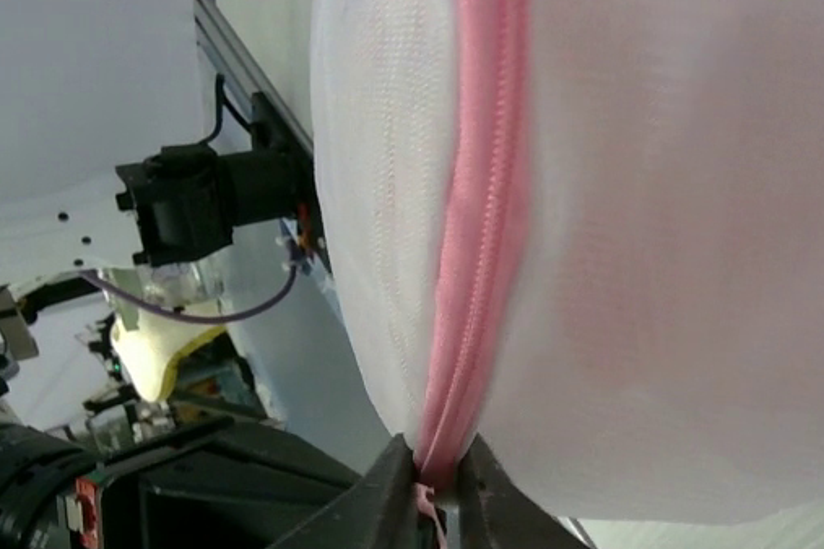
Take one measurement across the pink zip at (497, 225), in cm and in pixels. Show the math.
Physical span ≈ 1.5 cm
Edges: (445, 221), (527, 228)
Span in the image = sqrt((527 - 445)^2 + (228 - 221)^2) = 82 px
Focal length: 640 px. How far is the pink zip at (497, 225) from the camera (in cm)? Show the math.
Distance = focal length * physical span / span in the image = 640 * 1.5 / 82 = 11.7 cm
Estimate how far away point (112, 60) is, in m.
0.71
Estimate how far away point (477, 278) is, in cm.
11.2
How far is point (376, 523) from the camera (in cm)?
9.0
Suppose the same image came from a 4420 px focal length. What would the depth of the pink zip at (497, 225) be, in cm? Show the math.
Distance = focal length * physical span / span in the image = 4420 * 1.5 / 82 = 80.9 cm
